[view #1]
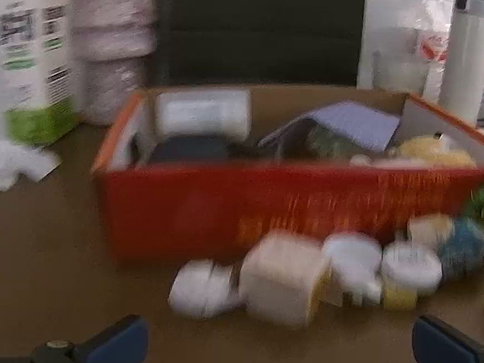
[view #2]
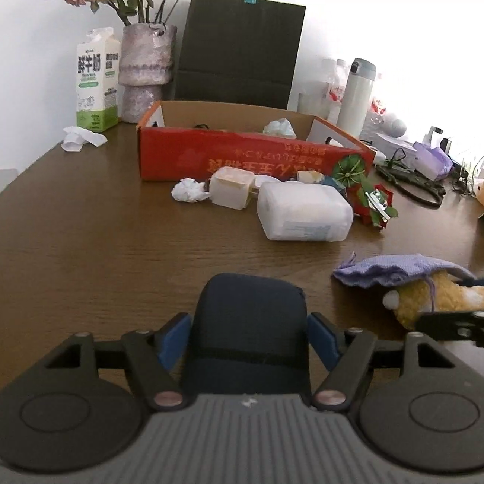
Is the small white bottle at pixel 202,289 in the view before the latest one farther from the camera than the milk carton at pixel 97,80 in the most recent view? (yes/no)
no
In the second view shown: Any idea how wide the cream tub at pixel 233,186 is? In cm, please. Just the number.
4.5
